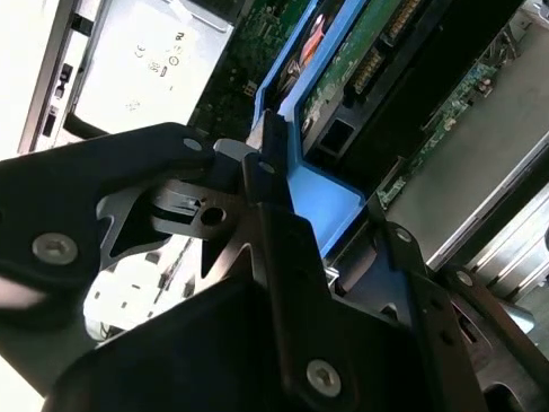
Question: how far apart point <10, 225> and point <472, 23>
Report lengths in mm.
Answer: 107 mm

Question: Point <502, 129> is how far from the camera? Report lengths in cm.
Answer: 39.8 cm

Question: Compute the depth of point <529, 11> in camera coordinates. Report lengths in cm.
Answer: 35.2 cm

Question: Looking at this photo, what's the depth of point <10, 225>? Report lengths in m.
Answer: 0.068 m

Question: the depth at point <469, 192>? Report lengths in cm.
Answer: 39.0 cm

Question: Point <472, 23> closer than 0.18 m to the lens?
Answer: yep

